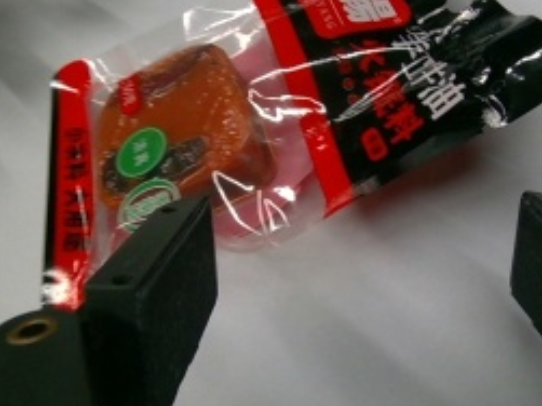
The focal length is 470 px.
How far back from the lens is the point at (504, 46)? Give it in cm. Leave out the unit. 11.5
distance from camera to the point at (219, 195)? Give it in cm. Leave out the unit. 13.4
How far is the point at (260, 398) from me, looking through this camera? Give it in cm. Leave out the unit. 11.9
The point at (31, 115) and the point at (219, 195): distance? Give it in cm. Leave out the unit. 12.8
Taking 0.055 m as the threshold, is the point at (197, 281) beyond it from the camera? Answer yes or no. yes
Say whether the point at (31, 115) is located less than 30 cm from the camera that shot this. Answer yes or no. yes
